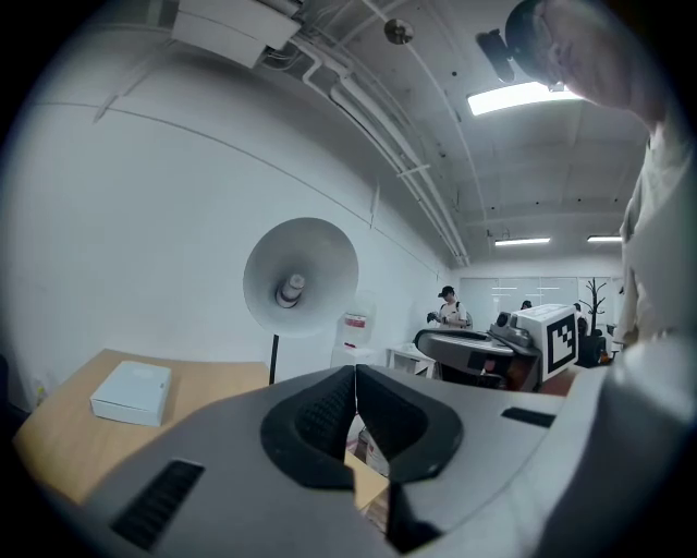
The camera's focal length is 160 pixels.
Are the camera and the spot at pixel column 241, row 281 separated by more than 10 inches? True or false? True
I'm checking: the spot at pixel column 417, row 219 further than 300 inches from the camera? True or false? False
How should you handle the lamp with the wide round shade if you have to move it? Hold it by its thin dark pole and move it slowly so the wide shade doesn't tip or hit anything.
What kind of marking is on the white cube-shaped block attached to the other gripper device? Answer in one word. Fiducial
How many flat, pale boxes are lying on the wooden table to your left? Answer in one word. One
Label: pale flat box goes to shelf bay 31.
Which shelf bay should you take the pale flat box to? Shelf bay 31
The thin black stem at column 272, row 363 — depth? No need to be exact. 13 inches
